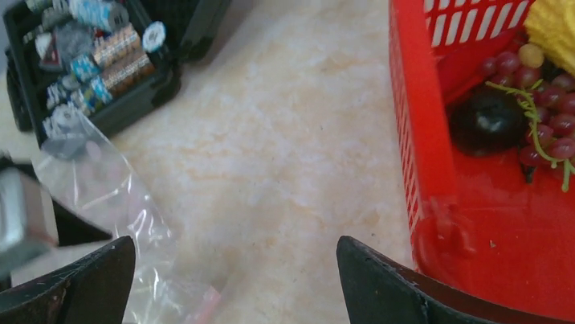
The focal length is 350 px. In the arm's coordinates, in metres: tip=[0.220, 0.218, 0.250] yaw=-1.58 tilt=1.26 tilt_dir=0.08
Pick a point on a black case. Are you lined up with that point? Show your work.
Black case: pixel (191, 18)
Where the gripper would land, going straight down: (299, 297)
Error right in the picture ≈ -0.095 m
Error up in the picture ≈ 0.305 m
Picture right, in the arm's axes = (cos(yaw), sin(yaw)) = (cos(-1.58), sin(-1.58)) = (-0.009, -1.000)
Picture up, in the arm's axes = (-sin(yaw), cos(yaw)) = (1.000, -0.009)
Move = error right · picture right + error up · picture up = -0.095 · (-0.009, -1.000) + 0.305 · (1.000, -0.009) = (0.306, 0.092) m
New position = tip + move = (0.220, 0.218) + (0.306, 0.092) = (0.526, 0.310) m
Length of the move = √(0.306² + 0.092²) = 0.320 m
Lined up (within 0.02 m)? 0.320 ≥ 0.02, so no
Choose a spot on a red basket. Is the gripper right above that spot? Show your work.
Red basket: pixel (499, 227)
Where the gripper would land, going straight down: (299, 297)
Error right in the picture ≈ 0.195 m
Error up in the picture ≈ 0.058 m
Picture right, in the arm's axes = (cos(yaw), sin(yaw)) = (cos(-1.58), sin(-1.58)) = (-0.009, -1.000)
Picture up, in the arm's axes = (-sin(yaw), cos(yaw)) = (1.000, -0.009)
Move = error right · picture right + error up · picture up = 0.195 · (-0.009, -1.000) + 0.058 · (1.000, -0.009) = (0.056, -0.196) m
New position = tip + move = (0.220, 0.218) + (0.056, -0.196) = (0.276, 0.022) m
Length of the move = √(0.056² + (-0.196)²) = 0.204 m
Lined up (within 0.02 m)? 0.204 ≥ 0.02, so no
